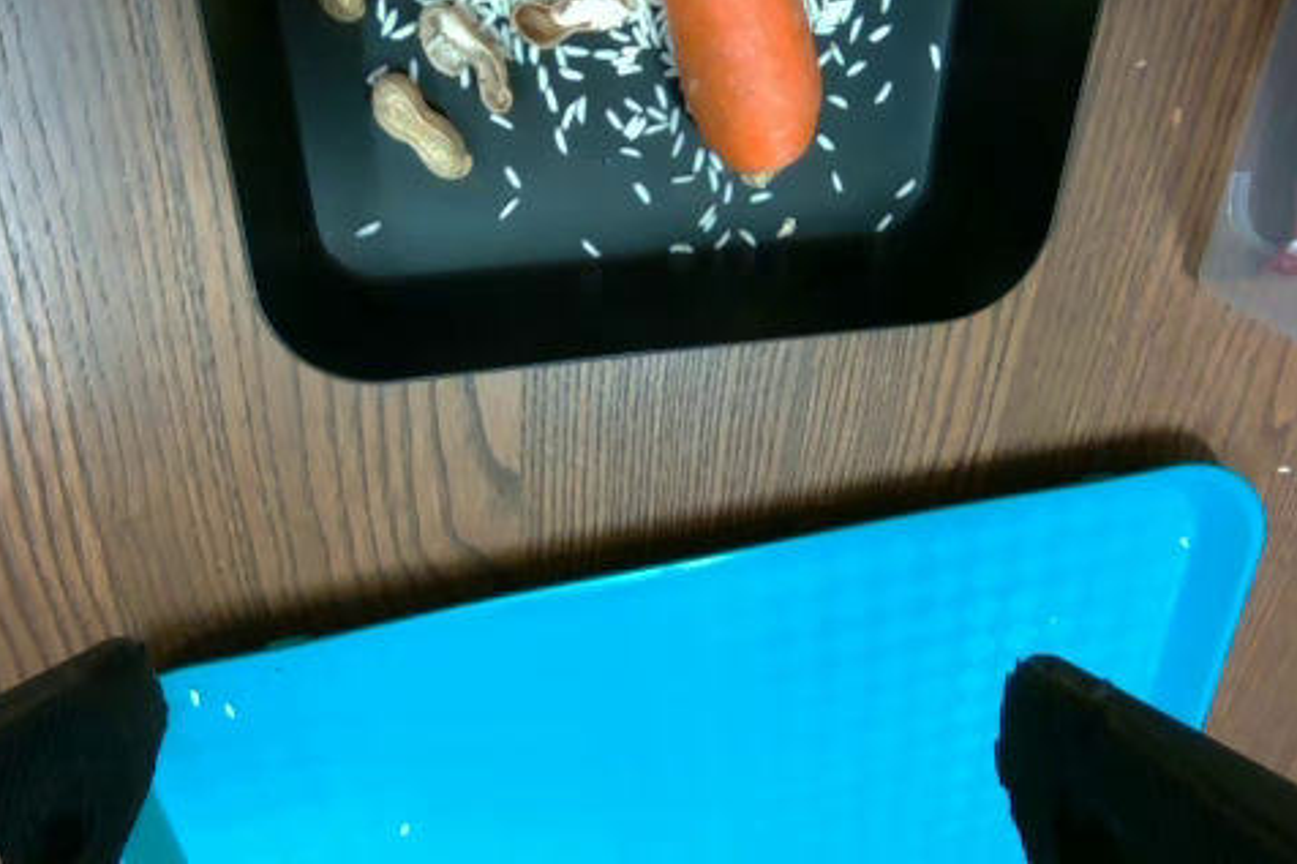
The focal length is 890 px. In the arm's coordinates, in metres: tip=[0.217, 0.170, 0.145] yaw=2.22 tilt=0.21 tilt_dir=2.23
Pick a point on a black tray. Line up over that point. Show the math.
Black tray: at (480, 292)
Going straight down, the gripper lands at: (458, 254)
Gap right in the image: about 0.005 m
Gap up in the image: about -0.010 m
Image right, in the arm's axes = (cos(yaw), sin(yaw)) = (cos(2.22), sin(2.22)) = (-0.605, 0.797)
Image up, in the arm's axes = (-sin(yaw), cos(yaw)) = (-0.797, -0.605)
Move = gap right * image right + gap up * image up = 0.005 * (-0.605, 0.797) + (-0.010) * (-0.797, -0.605) = (0.005, 0.010) m
Goal = tip + move = (0.217, 0.170) + (0.005, 0.010) = (0.222, 0.180) m
Length of the move = sqrt(0.005^2 + 0.010^2) = 0.011 m
Lined up before the move (within 0.02 m)? 0.011 < 0.02, so yes
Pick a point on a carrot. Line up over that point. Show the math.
Carrot: at (734, 1)
Going straight down, the gripper lands at: (458, 254)
Gap right in the image: about 0.058 m
Gap up in the image: about 0.061 m
Image right, in the arm's axes = (cos(yaw), sin(yaw)) = (cos(2.22), sin(2.22)) = (-0.605, 0.797)
Image up, in the arm's axes = (-sin(yaw), cos(yaw)) = (-0.797, -0.605)
Move = gap right * image right + gap up * image up = 0.058 * (-0.605, 0.797) + 0.061 * (-0.797, -0.605) = (-0.084, 0.009) m
Goal = tip + move = (0.217, 0.170) + (-0.084, 0.009) = (0.133, 0.179) m
Length of the move = sqrt((-0.084)^2 + 0.009^2) = 0.084 m
Lined up before the move (within 0.02 m)? 0.084 >= 0.02, so no
